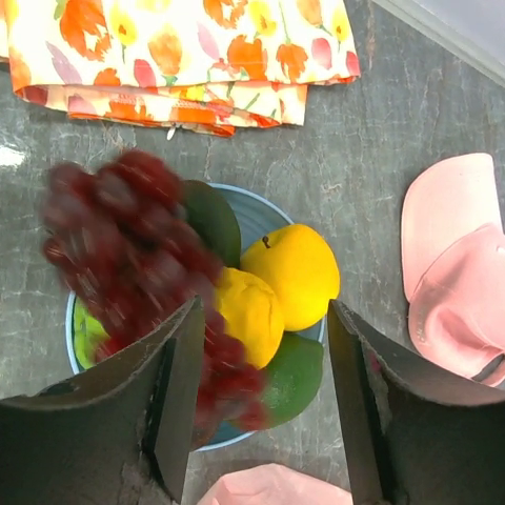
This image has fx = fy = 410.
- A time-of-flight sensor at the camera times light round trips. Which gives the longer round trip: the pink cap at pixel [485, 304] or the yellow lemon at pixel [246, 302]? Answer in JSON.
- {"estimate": "the pink cap"}
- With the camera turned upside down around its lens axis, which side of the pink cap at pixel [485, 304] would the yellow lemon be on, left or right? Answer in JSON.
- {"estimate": "right"}
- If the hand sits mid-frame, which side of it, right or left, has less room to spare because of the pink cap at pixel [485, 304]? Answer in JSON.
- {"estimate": "right"}
